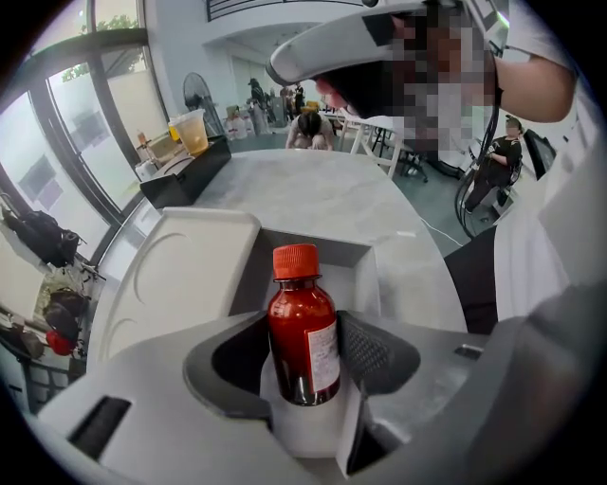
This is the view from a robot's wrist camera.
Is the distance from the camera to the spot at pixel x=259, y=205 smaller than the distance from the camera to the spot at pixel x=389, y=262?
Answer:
no
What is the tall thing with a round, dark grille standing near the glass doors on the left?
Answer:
A standing fan
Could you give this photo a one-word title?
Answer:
Gripping
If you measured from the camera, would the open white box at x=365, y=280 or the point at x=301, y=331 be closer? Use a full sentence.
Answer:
When the open white box at x=365, y=280 and the point at x=301, y=331 are compared by distance to the camera, the closer is the point at x=301, y=331.
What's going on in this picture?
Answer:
A gripper holds a small reddish-brown bottle over an open light-coloured box on a table, while a person wearing a headset stands close by in a bright room with other people in the background.
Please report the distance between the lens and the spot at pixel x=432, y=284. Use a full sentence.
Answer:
From the lens, the spot at pixel x=432, y=284 is about 17.1 cm away.
